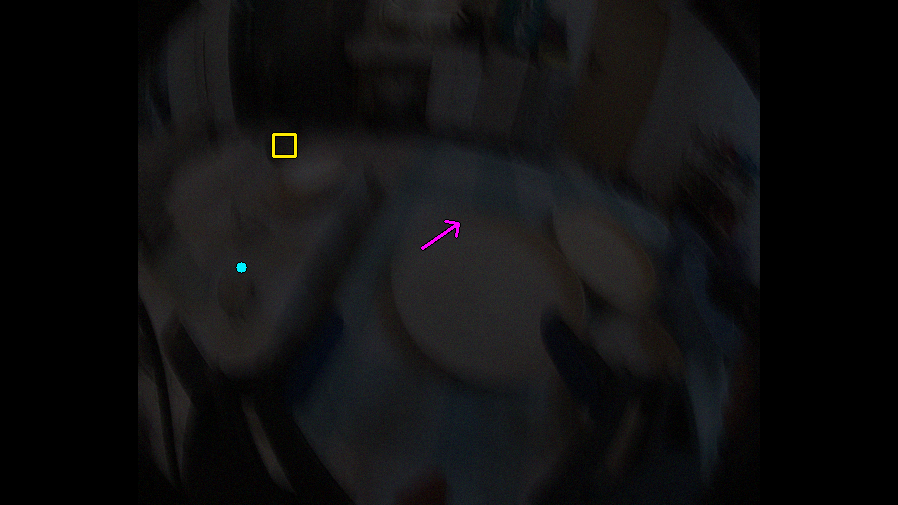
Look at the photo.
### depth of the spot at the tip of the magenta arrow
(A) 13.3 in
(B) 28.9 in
A

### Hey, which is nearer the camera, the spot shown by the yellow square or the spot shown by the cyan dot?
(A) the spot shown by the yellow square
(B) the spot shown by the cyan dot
B

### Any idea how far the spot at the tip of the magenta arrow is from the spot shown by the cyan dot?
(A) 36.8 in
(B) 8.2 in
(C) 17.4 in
C

